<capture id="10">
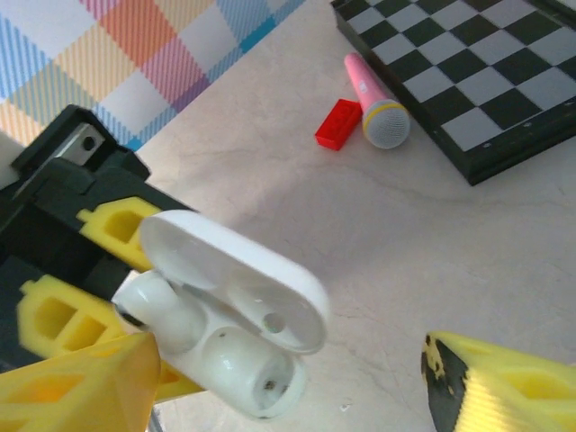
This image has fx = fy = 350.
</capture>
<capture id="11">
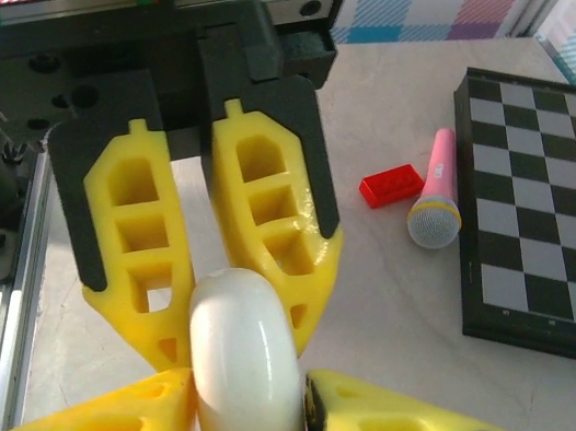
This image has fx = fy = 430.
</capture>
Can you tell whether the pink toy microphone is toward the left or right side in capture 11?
right
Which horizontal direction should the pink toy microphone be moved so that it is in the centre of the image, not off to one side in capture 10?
left
